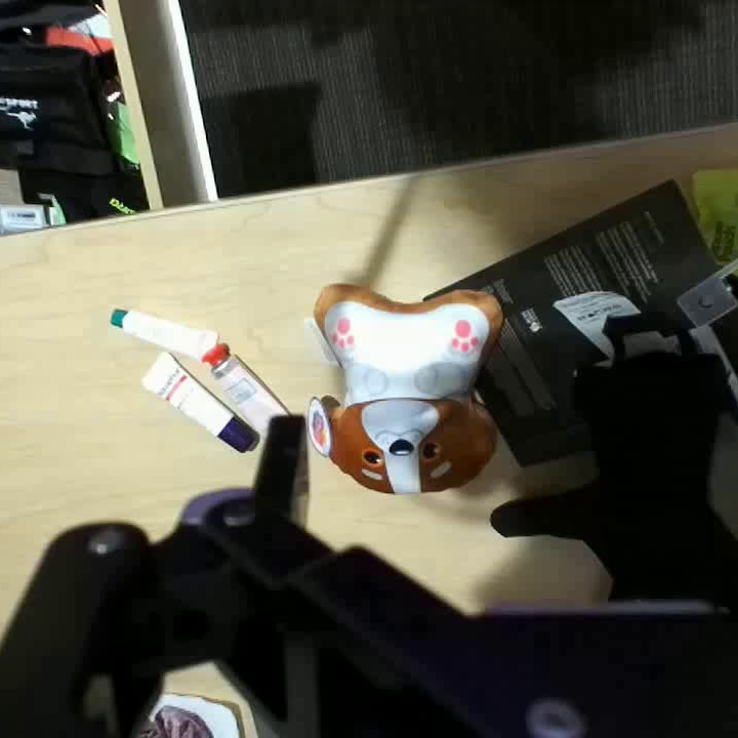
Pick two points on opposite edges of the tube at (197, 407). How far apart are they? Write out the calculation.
True size ≈ 8.4 cm
Edge pixels: (151, 366), (245, 450)
Size in the image = √((245 - 151)² + (450 - 366)²) = 126 px
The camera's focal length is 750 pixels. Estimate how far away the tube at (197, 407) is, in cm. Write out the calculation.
Depth = focal length × true size / size in the image = 750 × 8.4 / 126 = 50.0 cm
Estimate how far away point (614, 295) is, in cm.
36.8
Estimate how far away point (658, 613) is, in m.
0.10
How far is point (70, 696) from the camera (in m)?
0.08
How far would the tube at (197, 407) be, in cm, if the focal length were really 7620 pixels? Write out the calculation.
Depth = focal length × true size / size in the image = 7620 × 8.4 / 126 = 508.0 cm
